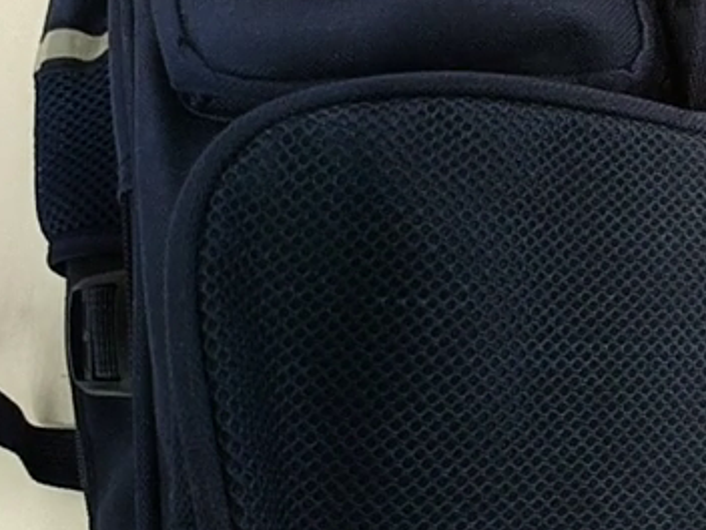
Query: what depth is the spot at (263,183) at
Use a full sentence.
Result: Seen from the camera, the spot at (263,183) lies at a depth of 0.102 metres.
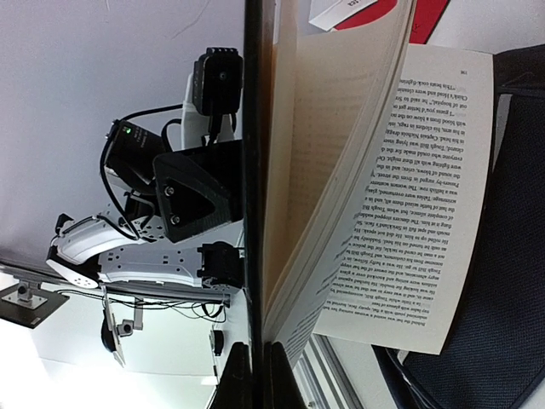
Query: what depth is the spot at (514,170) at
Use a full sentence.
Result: Seen from the camera, the spot at (514,170) lies at a depth of 0.145 metres.
